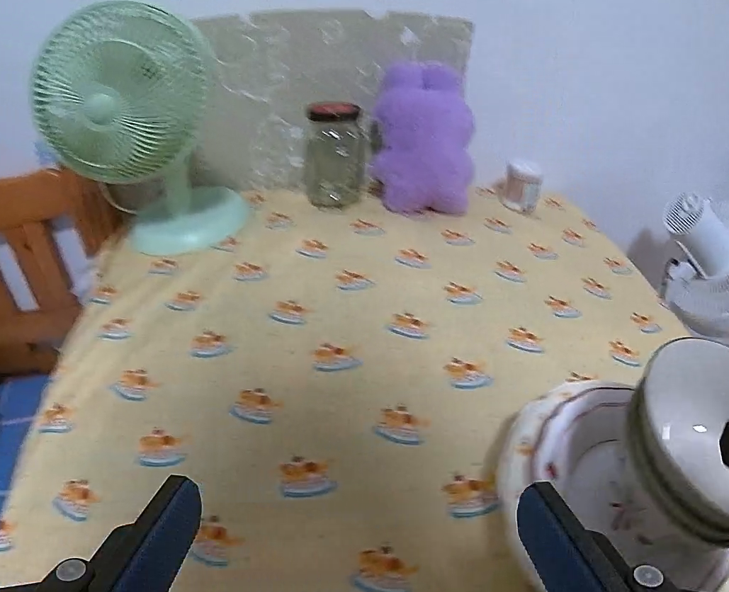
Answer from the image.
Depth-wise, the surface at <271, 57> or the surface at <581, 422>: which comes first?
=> surface at <581, 422>
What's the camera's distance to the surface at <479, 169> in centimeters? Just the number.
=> 69.5
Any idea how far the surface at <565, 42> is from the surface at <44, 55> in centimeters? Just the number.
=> 70.8
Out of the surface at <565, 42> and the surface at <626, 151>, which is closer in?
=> surface at <565, 42>
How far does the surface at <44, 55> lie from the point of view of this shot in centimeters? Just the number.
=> 31.0
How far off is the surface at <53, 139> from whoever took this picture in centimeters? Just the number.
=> 37.6
